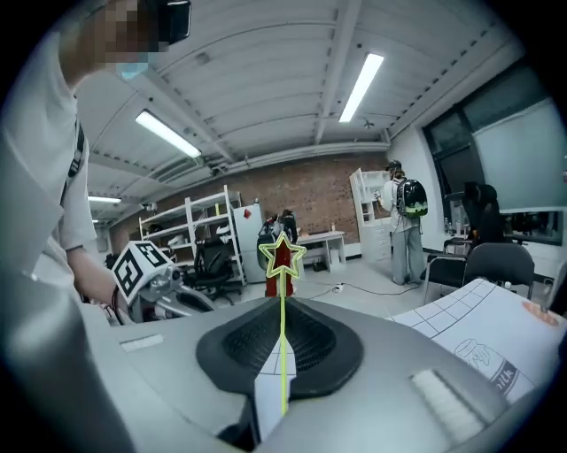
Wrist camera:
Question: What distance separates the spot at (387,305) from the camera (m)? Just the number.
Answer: 1.151

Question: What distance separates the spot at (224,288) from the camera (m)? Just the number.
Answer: 2.277

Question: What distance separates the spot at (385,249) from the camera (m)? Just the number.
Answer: 2.260

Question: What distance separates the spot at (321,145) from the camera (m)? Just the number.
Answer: 2.417

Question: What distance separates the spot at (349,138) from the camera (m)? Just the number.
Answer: 2.714

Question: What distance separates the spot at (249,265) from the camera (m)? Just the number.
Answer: 2.518

